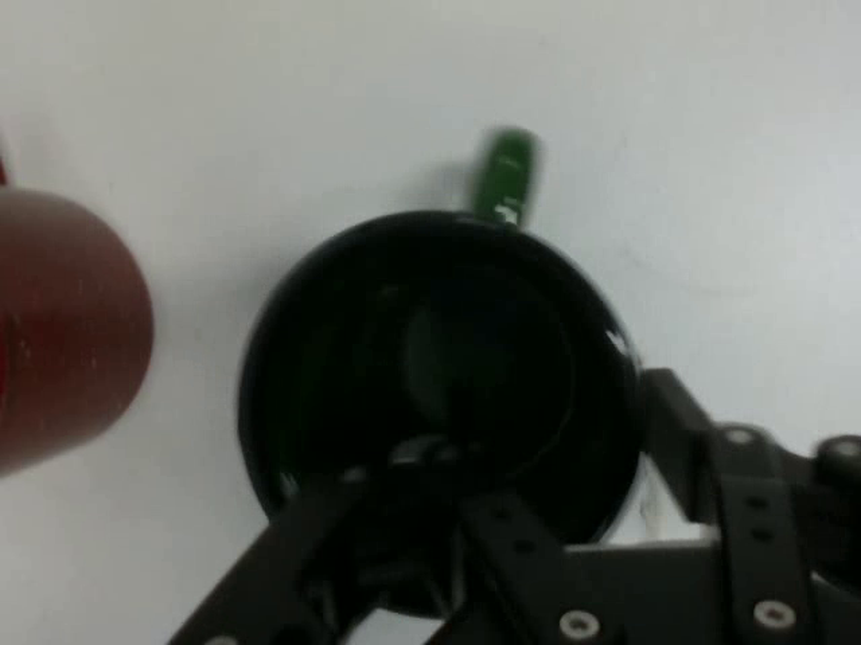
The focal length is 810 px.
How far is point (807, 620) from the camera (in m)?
0.09
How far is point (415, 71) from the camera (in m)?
0.25
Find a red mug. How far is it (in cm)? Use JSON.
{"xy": [61, 324], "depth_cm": 20.9}
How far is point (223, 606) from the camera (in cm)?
10.8
